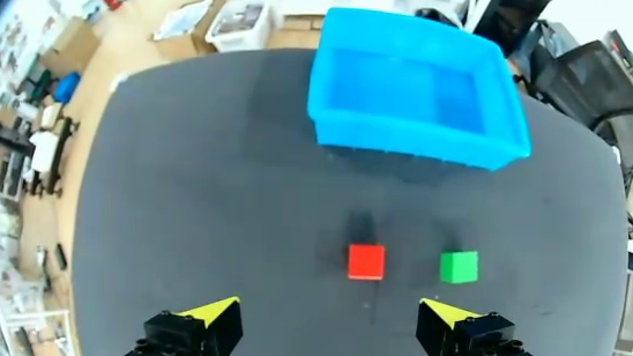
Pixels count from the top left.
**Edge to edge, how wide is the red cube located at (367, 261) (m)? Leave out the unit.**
0.034

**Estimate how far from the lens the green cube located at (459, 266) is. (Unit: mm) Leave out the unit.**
208

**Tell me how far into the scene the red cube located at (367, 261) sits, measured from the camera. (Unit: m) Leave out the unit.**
0.210

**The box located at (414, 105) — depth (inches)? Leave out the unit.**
10.4

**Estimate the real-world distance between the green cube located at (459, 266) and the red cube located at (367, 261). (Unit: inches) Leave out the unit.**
3.6

